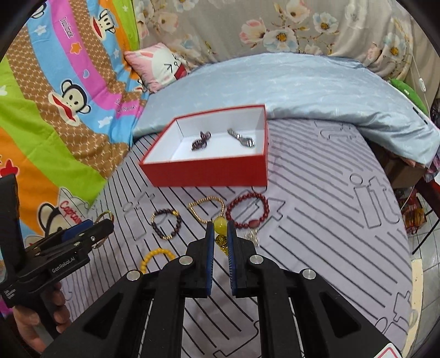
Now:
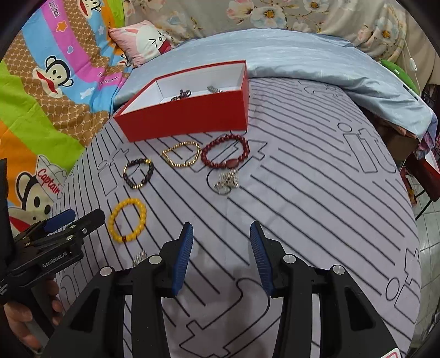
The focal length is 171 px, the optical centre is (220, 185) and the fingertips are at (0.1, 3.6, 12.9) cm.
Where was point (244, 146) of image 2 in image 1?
[265, 206]
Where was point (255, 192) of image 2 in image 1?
[272, 251]
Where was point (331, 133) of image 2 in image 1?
[343, 188]
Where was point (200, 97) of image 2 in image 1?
[224, 158]
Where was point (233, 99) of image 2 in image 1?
[255, 162]
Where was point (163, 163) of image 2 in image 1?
[191, 217]
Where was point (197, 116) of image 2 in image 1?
[221, 174]
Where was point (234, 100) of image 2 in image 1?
[256, 162]
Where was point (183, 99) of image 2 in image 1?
[207, 158]
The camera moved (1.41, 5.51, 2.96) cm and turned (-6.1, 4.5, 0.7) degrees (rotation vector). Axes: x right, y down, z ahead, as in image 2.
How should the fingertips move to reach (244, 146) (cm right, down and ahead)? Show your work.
Same point in image 1: (265, 206)
Lens distortion: small
With the camera's turn undone = (265, 206) rotated by (6.1, -4.5, -0.7) degrees = (251, 187)
Disparity in y = 187 - 146 = 41 px
Pixels from centre = 187 - 185 = 2 px
Depth = (focal length × move down - pixels from centre × move ahead) / disparity = (171 × 5.51 - 2 × 2.96) / 41 = (942.21 - 5.92) / 41 = 936.29 / 41 = 22.8 cm
Right of the camera = (x - centre x) × depth / focal length = (244 - 220) × 22.8 / 171 = 3.2 cm
Down from the camera = (y - centre y) × depth / focal length = (146 - 185) × 22.8 / 171 = -5.2 cm
Offset = (right, down, depth) - fingertips = (3.2, -5.2, 22.8) - (0.1, 3.6, 12.9) = (3.1, -8.8, 9.9) cm
Is that point where the fingertips would close? no
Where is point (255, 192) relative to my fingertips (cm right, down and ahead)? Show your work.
Same point in image 1: (272, 251)
Lens distortion: too large to triangulate
Depth by eye ≈ 18.3 cm
Right of the camera = (x - centre x) × depth / focal length = (255 - 220) × 18.3 / 171 = 3.7 cm
Down from the camera = (y - centre y) × depth / focal length = (192 - 185) × 18.3 / 171 = 0.7 cm
Offset = (right, down, depth) - fingertips = (3.7, 0.7, 18.3) - (0.1, 3.6, 12.9) = (3.6, -2.9, 5.4) cm
Is that point where the fingertips would close? no
